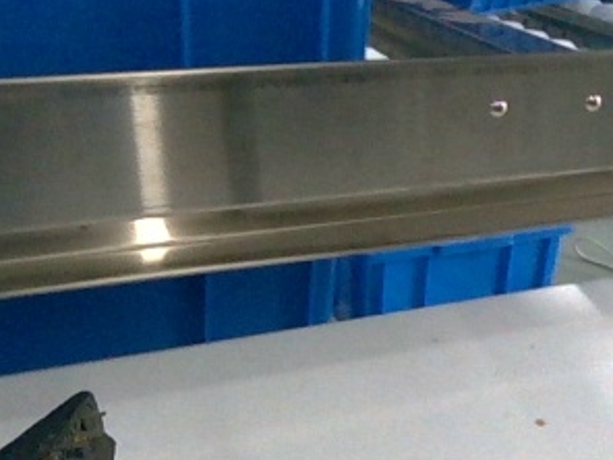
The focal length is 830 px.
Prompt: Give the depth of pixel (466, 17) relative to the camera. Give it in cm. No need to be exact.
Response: The camera is 55 centimetres from pixel (466, 17).

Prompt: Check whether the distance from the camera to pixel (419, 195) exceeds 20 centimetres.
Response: yes

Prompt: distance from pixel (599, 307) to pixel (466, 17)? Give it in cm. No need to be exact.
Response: They're about 22 centimetres apart.

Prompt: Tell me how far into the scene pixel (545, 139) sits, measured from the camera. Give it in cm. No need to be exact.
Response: It's about 43 centimetres away.

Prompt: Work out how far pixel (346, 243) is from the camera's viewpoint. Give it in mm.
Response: Depth: 416 millimetres.

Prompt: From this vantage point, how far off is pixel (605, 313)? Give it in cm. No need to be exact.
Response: The depth is 56 centimetres.

